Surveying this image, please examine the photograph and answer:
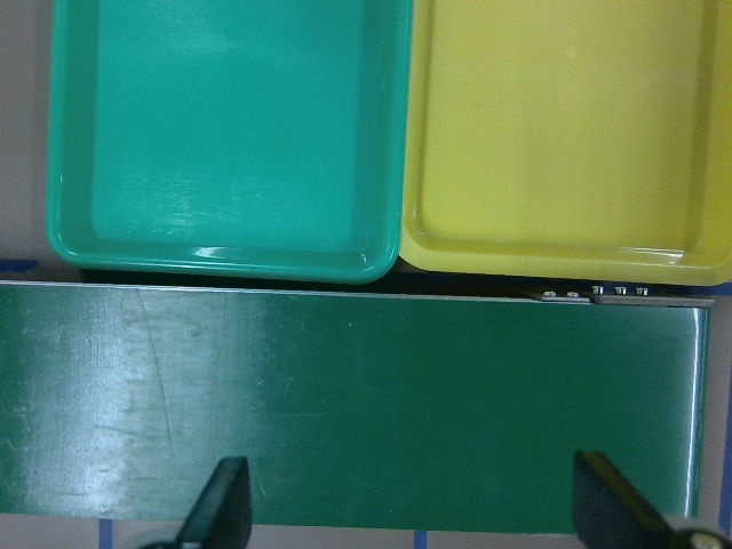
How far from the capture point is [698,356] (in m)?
0.34

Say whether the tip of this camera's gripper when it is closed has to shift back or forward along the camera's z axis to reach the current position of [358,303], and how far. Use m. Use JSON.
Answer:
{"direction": "forward", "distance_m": 0.177}

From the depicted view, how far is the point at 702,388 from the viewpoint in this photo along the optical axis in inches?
13.46

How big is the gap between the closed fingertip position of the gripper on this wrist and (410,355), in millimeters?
180

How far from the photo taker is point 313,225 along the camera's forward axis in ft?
1.30

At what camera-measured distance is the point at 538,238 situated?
0.40 metres

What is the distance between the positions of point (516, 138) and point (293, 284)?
19.7 centimetres

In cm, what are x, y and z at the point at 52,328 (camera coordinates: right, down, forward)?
(-20.2, 3.5, 33.8)

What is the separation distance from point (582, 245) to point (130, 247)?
336 mm

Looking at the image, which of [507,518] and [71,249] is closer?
[507,518]

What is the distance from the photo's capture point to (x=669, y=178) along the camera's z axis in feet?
1.30

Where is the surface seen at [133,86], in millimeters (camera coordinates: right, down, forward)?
(-174, -139, 393)

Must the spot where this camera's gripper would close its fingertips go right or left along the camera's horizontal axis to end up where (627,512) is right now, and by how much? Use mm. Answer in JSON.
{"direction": "right", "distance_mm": 44}

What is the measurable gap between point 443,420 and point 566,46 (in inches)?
11.21

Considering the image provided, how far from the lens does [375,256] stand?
0.37 m

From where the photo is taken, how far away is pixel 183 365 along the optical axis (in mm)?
340

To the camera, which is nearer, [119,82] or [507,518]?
[507,518]

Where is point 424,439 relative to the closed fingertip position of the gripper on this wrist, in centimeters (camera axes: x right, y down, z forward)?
(2.5, 4.9, 18.2)

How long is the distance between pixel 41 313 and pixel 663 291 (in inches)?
16.82

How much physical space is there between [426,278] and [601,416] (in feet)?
0.49

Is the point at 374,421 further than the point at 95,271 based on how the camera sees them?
No

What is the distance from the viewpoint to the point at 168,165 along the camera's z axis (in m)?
0.40

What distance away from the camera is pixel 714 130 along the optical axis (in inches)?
15.35

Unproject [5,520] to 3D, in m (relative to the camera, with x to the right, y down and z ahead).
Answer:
(-0.287, 0.195, 0.416)

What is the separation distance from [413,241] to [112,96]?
24.7 cm
